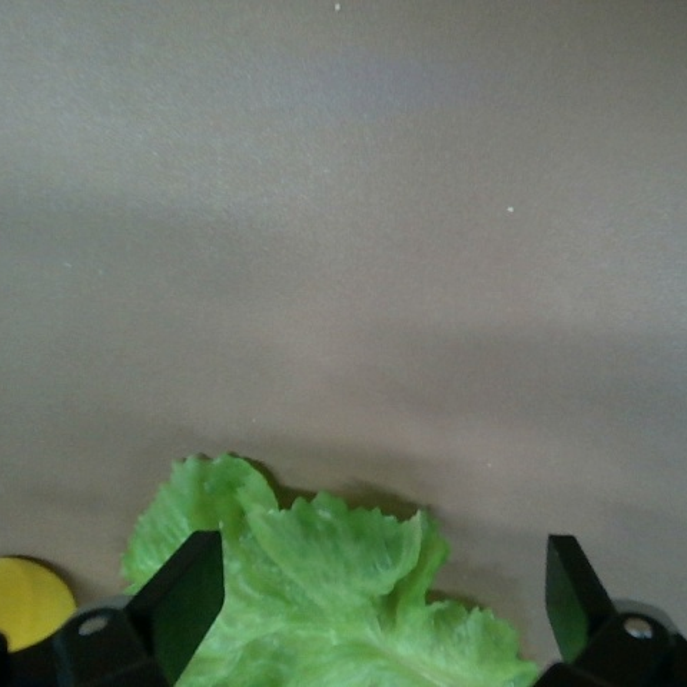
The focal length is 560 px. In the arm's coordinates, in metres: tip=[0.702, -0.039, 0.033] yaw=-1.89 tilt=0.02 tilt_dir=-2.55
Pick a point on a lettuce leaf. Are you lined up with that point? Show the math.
Lettuce leaf: pixel (328, 578)
Going straight down, the gripper lands at: (391, 522)
Error right in the image ≈ -0.021 m
Error up in the image ≈ -0.016 m
Image right, in the arm's axes = (cos(yaw), sin(yaw)) = (cos(-1.89), sin(-1.89)) = (-0.314, -0.949)
Image up, in the arm's axes = (-sin(yaw), cos(yaw)) = (0.949, -0.314)
Move = error right × image right + error up × image up = -0.021 × (-0.314, -0.949) + (-0.016) × (0.949, -0.314) = (-0.009, 0.025) m
New position = tip + move = (0.702, -0.039) + (-0.009, 0.025) = (0.693, -0.014) m
Length of the move = √((-0.009)² + 0.025²) = 0.027 m
Lined up (within 0.02 m)? 0.027 ≥ 0.02, so no
